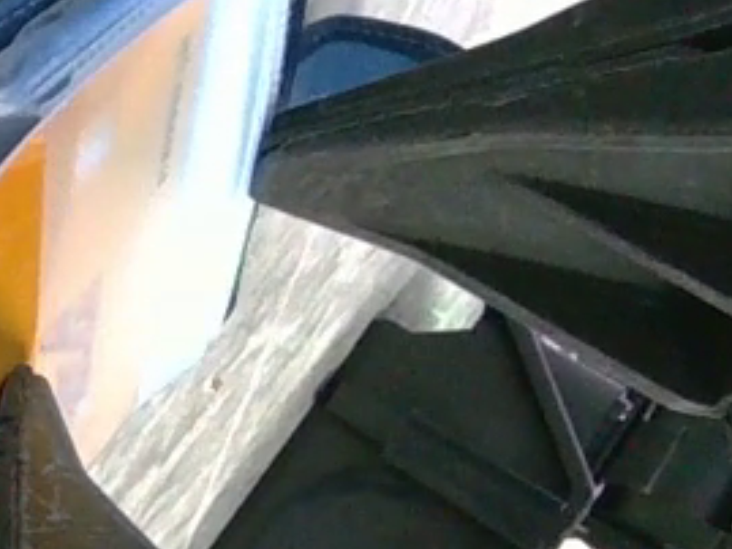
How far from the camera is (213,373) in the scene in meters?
0.262

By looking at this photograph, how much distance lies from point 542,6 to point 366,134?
0.190 meters

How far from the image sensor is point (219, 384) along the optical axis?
27.1 cm

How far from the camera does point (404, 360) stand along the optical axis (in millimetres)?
371

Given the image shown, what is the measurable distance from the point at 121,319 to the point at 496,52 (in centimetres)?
6.6

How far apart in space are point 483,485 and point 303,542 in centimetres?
5.3

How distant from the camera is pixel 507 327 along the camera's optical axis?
14.79 inches

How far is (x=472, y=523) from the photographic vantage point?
1.148ft

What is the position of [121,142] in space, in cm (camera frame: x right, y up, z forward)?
(-3.1, 1.7, 14.8)

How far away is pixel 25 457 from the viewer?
0.104 meters

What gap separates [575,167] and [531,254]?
0.073ft

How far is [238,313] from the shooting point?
0.256 m

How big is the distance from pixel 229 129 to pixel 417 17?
0.091m

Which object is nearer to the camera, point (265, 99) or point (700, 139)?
point (700, 139)

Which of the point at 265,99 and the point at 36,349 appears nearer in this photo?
the point at 36,349

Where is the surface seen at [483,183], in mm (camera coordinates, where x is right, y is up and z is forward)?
(16, 13, 181)

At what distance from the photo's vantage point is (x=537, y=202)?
181 mm

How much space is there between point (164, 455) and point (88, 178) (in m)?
0.132

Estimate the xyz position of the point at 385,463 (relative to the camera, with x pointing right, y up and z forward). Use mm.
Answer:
(4, -55, 359)

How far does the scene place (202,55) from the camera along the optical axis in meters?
0.158
